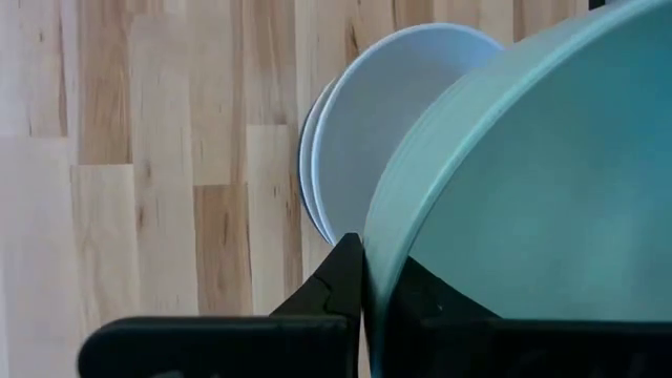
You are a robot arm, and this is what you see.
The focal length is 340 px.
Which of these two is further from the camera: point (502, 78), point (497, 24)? point (497, 24)
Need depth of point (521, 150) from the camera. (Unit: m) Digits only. 0.113
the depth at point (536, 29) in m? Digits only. 0.353
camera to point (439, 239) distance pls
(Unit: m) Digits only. 0.120
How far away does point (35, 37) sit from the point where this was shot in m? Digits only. 0.252
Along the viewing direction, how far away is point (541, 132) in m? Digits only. 0.112
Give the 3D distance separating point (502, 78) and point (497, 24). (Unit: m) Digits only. 0.332
